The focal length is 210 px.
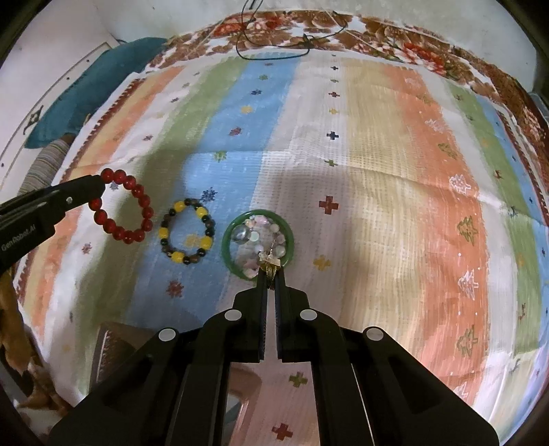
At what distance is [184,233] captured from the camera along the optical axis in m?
0.228

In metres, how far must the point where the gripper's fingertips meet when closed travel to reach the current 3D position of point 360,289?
0.094

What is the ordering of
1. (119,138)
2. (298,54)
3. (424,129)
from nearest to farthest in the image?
1. (424,129)
2. (119,138)
3. (298,54)

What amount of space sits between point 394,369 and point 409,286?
150mm

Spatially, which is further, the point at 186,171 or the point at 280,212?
the point at 186,171

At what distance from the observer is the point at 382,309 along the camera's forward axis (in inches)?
6.48

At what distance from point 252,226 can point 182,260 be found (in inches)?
3.38

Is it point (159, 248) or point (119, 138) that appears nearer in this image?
point (159, 248)

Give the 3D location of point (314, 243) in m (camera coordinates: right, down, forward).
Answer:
(0.039, 0.018, 0.201)

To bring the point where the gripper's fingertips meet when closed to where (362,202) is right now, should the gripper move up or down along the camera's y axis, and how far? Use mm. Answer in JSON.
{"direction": "up", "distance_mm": 60}

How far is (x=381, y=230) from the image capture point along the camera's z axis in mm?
196

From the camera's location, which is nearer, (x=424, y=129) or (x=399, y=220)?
(x=399, y=220)

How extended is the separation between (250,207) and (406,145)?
232mm

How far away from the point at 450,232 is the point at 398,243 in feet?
0.262

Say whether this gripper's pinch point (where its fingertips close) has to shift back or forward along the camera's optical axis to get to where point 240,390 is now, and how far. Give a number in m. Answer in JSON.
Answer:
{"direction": "back", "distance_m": 0.021}

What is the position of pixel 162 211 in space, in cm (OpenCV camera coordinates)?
(-14.4, -1.7, 24.6)

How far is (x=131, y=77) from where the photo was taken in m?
0.507

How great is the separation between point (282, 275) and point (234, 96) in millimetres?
357

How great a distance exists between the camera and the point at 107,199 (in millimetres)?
269

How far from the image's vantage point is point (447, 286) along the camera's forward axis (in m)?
0.161

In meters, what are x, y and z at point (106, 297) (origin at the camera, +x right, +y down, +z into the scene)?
(-0.215, 0.094, 0.195)

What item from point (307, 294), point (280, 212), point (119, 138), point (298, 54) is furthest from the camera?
point (298, 54)

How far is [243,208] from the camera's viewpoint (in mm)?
230

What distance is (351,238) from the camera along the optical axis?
0.647 ft

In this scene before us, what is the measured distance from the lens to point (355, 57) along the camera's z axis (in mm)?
380

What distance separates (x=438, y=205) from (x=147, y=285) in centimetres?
35.6

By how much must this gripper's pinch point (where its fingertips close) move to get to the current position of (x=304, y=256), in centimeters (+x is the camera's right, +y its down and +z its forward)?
(2.8, -0.6, 6.8)
